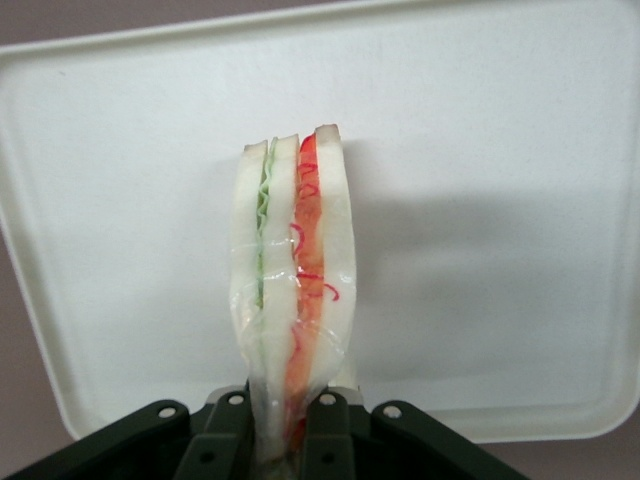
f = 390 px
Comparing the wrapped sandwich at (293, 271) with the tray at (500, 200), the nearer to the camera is the wrapped sandwich.
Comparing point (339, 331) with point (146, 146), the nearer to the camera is point (339, 331).
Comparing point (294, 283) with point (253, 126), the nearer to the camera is point (294, 283).
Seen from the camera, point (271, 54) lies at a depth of 212 mm.
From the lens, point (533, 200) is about 223 mm away.
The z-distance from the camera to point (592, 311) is 238 mm.
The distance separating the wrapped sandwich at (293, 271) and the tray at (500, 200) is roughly 146 mm.
